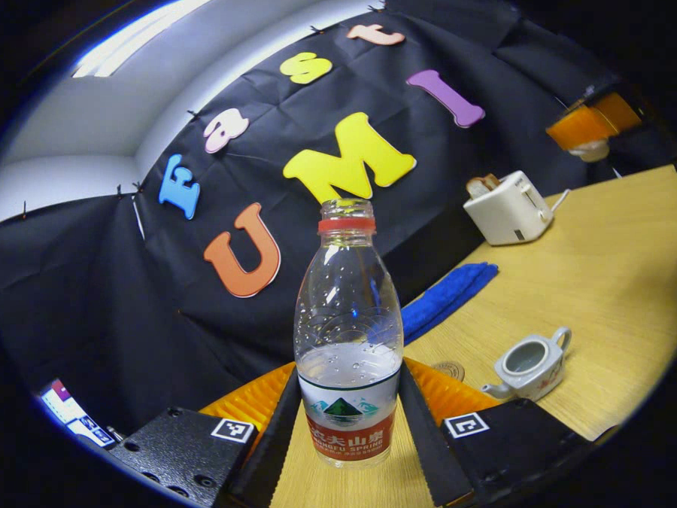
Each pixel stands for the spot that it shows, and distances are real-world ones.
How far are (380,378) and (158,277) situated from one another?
0.97 metres

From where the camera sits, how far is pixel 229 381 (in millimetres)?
657

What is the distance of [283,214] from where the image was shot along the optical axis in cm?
69.6

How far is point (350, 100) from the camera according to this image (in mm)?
641

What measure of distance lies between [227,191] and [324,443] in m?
0.84

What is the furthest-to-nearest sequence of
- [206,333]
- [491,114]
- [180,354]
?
[206,333] > [180,354] > [491,114]

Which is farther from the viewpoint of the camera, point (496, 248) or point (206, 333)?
point (206, 333)

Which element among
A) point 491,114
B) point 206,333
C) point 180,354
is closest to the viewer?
point 491,114

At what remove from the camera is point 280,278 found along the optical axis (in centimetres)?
69.2

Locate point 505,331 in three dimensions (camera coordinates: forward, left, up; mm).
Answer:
(250, -222, -116)

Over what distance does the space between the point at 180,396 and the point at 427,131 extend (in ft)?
3.89

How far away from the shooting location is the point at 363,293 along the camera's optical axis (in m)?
0.10

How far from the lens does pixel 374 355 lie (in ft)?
0.31

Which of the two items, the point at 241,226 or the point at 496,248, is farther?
the point at 241,226

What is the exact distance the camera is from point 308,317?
0.10m

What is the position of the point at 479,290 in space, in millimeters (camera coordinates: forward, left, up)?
(406, -273, -80)

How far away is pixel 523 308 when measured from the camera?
0.26 m

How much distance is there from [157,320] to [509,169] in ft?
4.21

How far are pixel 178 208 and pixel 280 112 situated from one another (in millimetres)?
572

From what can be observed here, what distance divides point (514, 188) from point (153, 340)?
1097 mm

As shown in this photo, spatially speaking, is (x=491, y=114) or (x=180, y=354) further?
(x=180, y=354)

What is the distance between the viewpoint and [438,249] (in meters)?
0.62

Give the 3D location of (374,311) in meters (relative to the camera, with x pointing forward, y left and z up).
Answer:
(0.098, -0.015, -0.028)
